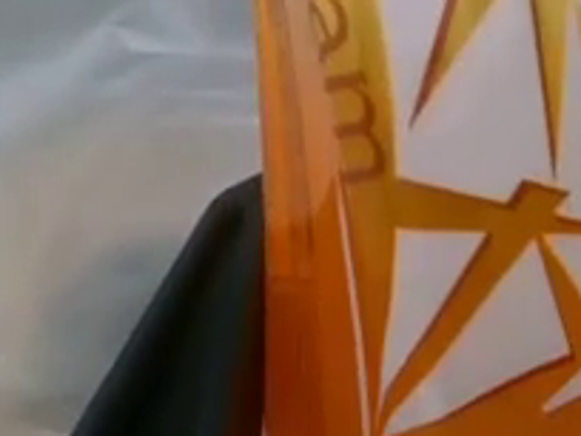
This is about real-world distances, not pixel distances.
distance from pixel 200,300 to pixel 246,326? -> Roughly 0.7 centimetres.
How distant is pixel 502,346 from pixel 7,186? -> Roughly 15.8 centimetres.
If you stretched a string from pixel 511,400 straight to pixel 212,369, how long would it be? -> Roughly 2.9 centimetres.
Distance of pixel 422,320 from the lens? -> Roughly 8.2 centimetres.
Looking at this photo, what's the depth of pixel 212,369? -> Roughly 9.3 centimetres.
